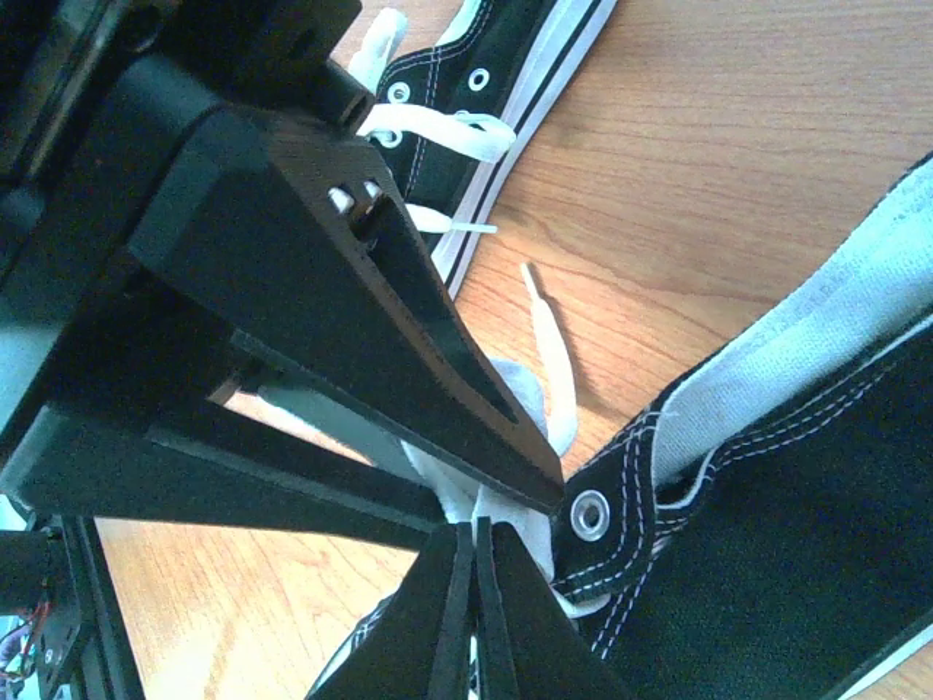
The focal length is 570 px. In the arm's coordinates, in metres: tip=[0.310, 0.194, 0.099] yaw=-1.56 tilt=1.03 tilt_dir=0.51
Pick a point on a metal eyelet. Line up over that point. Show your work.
Metal eyelet: pixel (591, 506)
Going straight down, the gripper lands at: (570, 560)
Gap right in the picture ≈ 0.006 m
Gap up in the picture ≈ 0.010 m
Picture right, in the arm's axes = (cos(yaw), sin(yaw)) = (cos(-1.56), sin(-1.56)) = (0.011, -1.000)
Picture up, in the arm's axes = (-sin(yaw), cos(yaw)) = (1.000, 0.011)
Move = gap right · picture right + gap up · picture up = 0.006 · (0.011, -1.000) + 0.010 · (1.000, 0.011) = (0.010, -0.006) m
Goal = tip + move = (0.310, 0.194) + (0.010, -0.006) = (0.320, 0.188) m
Length of the move = √(0.010² + (-0.006)²) = 0.012 m
Lined up before the move (within 0.02 m)? 0.012 < 0.02, so yes
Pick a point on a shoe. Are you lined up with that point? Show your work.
Shoe: pixel (464, 101)
Going straight down, the gripper lands at: (570, 560)
Gap right in the picture ≈ -0.047 m
Gap up in the picture ≈ 0.173 m
Picture right, in the arm's axes = (cos(yaw), sin(yaw)) = (cos(-1.56), sin(-1.56)) = (0.011, -1.000)
Picture up, in the arm's axes = (-sin(yaw), cos(yaw)) = (1.000, 0.011)
Move = gap right · picture right + gap up · picture up = -0.047 · (0.011, -1.000) + 0.173 · (1.000, 0.011) = (0.172, 0.049) m
Goal = tip + move = (0.310, 0.194) + (0.172, 0.049) = (0.482, 0.243) m
Length of the move = √(0.172² + 0.049²) = 0.179 m
Lined up (within 0.02 m)? 0.179 ≥ 0.02, so no
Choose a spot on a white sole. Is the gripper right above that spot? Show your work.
White sole: pixel (461, 244)
Going straight down, the gripper lands at: (570, 560)
Gap right in the picture ≈ -0.069 m
Gap up in the picture ≈ 0.127 m
Picture right, in the arm's axes = (cos(yaw), sin(yaw)) = (cos(-1.56), sin(-1.56)) = (0.011, -1.000)
Picture up, in the arm's axes = (-sin(yaw), cos(yaw)) = (1.000, 0.011)
Move = gap right · picture right + gap up · picture up = -0.069 · (0.011, -1.000) + 0.127 · (1.000, 0.011) = (0.126, 0.070) m
Goal = tip + move = (0.310, 0.194) + (0.126, 0.070) = (0.436, 0.264) m
Length of the move = √(0.126² + 0.070²) = 0.144 m
Lined up (within 0.02 m)? 0.144 ≥ 0.02, so no
